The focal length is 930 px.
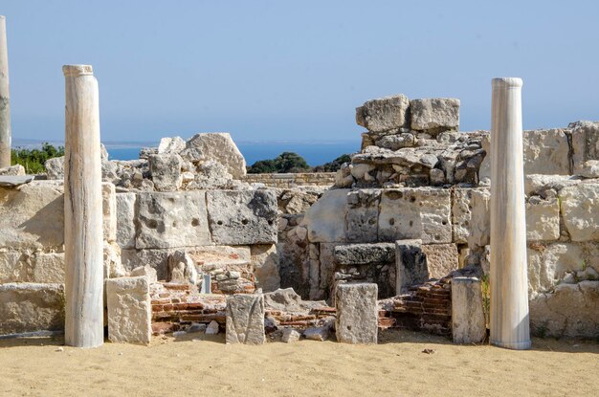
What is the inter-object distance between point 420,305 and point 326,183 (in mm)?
10878

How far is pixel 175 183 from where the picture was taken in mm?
12852

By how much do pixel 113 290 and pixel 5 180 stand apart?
1.54 meters

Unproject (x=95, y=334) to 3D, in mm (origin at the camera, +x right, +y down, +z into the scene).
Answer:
(-1957, 1301, 8898)

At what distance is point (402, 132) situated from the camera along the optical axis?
14836 mm

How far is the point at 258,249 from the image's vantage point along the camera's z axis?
12984 mm

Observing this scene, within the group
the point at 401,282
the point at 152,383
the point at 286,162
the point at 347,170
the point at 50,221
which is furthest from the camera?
the point at 286,162

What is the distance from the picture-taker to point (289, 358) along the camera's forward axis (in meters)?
8.62

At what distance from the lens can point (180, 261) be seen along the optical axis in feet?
38.8

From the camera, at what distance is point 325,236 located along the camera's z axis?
1286 cm

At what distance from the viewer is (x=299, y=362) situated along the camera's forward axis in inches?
335

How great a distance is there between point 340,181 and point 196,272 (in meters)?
2.78

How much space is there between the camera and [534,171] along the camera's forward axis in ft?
39.4

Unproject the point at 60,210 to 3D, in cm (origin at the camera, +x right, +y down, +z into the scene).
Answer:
(-237, 12, 923)

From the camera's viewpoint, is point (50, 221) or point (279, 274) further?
point (279, 274)

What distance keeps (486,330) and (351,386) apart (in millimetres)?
2187

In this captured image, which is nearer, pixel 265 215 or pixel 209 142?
pixel 265 215

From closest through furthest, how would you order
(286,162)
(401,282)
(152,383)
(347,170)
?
(152,383) < (401,282) < (347,170) < (286,162)

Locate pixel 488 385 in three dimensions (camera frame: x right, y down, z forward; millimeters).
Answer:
(1586, 1574, 7797)

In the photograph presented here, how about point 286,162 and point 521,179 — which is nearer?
point 521,179

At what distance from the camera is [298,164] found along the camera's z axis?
35281mm

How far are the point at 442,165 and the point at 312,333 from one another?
4272 millimetres

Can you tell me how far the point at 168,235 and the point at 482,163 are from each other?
14.2 feet
